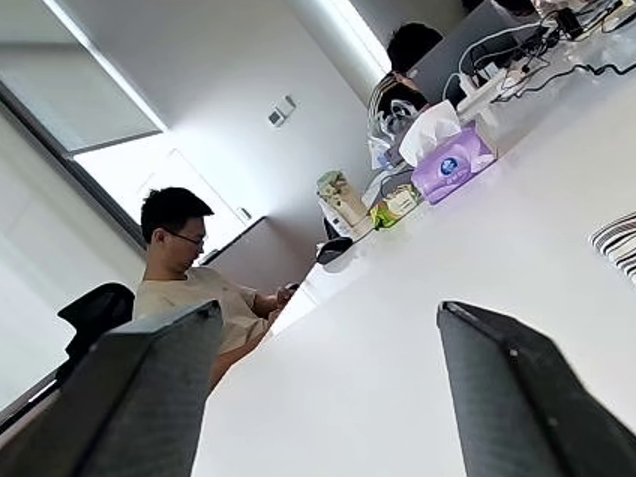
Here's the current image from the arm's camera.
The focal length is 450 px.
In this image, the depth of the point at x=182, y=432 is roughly 77 millimetres.
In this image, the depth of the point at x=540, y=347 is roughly 68 millimetres.
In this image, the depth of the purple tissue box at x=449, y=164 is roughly 731 millimetres.
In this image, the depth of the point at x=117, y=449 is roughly 59 millimetres.
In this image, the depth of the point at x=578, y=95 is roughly 673 millimetres.
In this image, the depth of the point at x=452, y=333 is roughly 92 millimetres.
